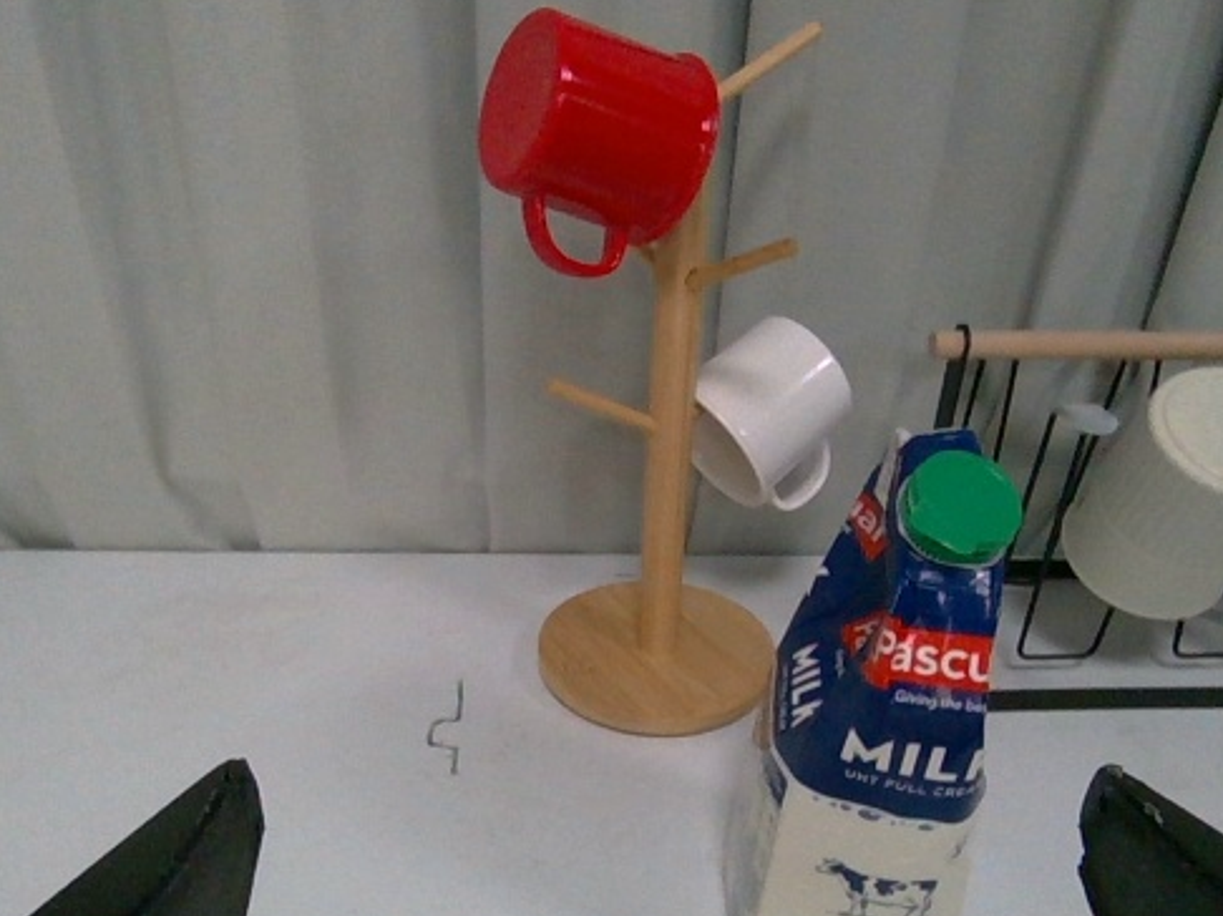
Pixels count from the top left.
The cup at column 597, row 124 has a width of 9 centimetres.
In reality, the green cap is 3 centimetres wide.
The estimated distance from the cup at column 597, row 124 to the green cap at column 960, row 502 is 19 centimetres.
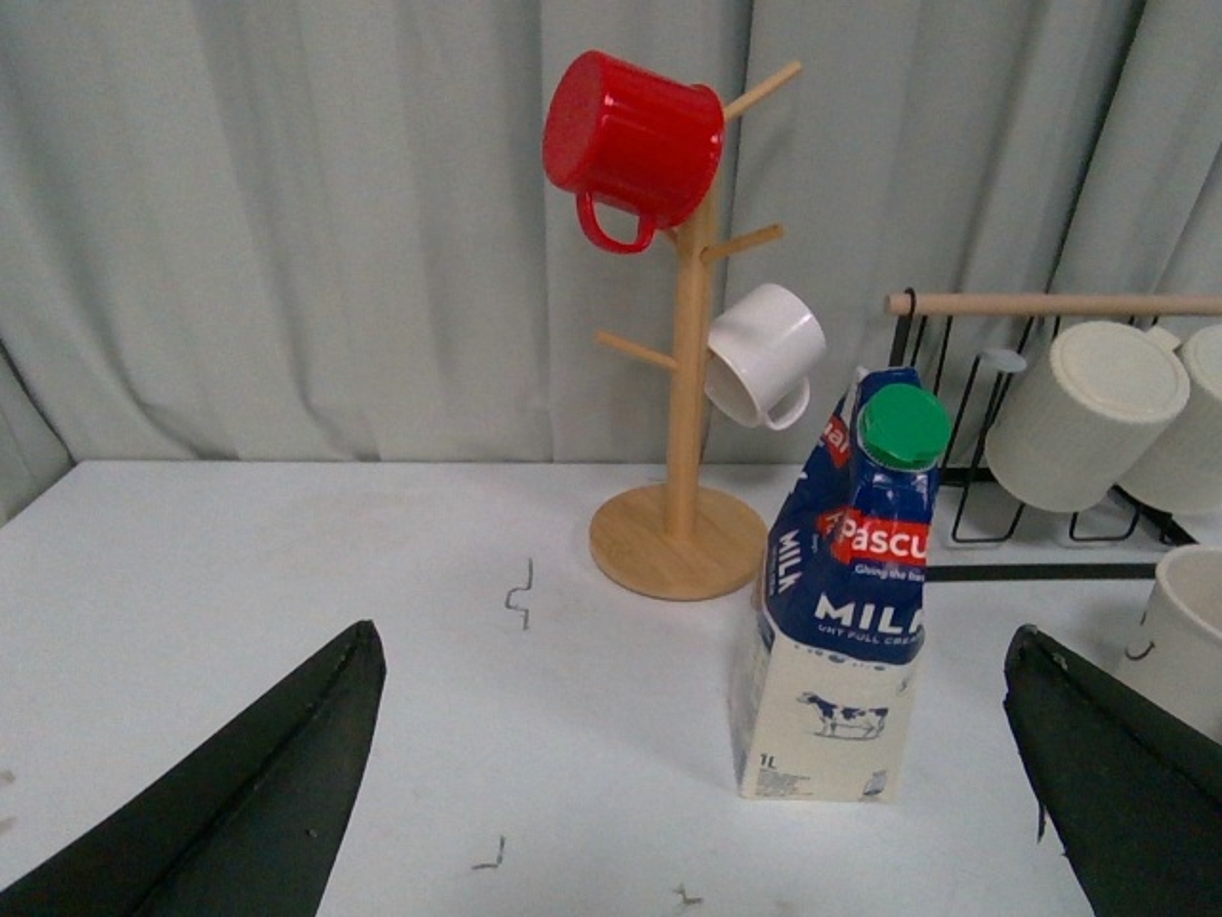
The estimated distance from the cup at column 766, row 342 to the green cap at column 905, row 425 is 20 centimetres.
